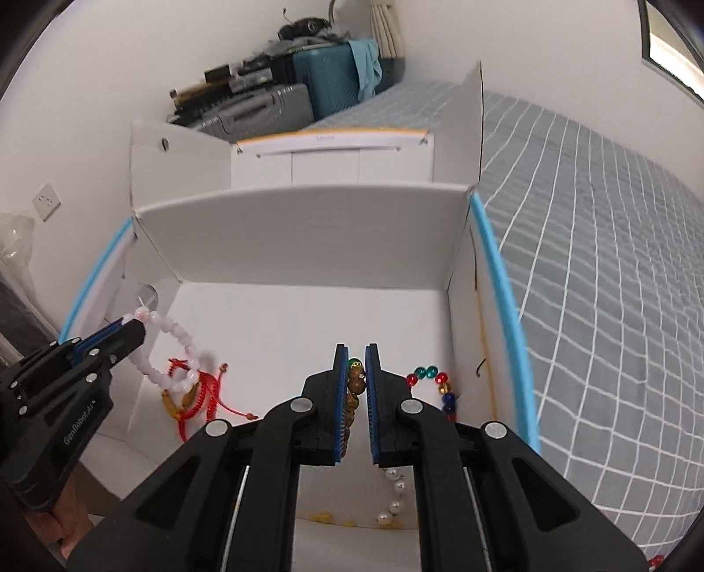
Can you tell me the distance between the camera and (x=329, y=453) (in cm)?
6.1

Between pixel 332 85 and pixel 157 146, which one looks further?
pixel 332 85

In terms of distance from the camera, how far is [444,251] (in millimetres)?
224

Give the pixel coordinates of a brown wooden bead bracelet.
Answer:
(354, 387)

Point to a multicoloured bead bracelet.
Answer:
[440,383]

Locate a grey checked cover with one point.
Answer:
(594, 264)

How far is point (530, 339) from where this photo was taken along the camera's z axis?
219mm

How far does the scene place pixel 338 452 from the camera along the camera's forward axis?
0.209 feet

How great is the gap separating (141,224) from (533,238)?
49.0 centimetres

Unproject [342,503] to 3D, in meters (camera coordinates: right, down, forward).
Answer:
(-0.012, 0.160, 0.153)

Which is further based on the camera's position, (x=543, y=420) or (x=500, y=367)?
(x=543, y=420)

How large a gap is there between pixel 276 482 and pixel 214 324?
10.07 inches

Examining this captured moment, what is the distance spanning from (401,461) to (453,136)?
283 mm

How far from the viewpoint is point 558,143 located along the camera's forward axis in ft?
1.749

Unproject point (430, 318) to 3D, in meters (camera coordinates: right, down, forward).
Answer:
(0.067, 0.030, 0.247)

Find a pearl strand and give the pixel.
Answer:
(395, 507)

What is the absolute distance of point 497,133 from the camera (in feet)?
1.932

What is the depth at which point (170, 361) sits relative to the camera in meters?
0.223

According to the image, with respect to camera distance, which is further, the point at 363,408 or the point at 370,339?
the point at 370,339

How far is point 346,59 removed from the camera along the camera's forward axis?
0.681 meters

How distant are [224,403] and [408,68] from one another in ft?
4.197
